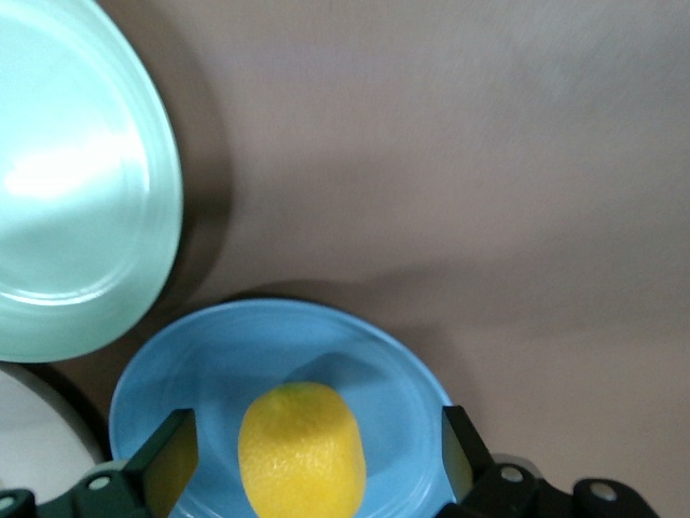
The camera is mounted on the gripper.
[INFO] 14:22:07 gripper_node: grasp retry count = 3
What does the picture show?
A yellow lemon rests on a blue plate between two dark gripper fingers, with a pale green dish and part of a white round object to the left.
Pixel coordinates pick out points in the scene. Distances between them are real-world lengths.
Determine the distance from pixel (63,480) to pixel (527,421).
11.5 inches
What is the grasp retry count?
3
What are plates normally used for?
Serving food
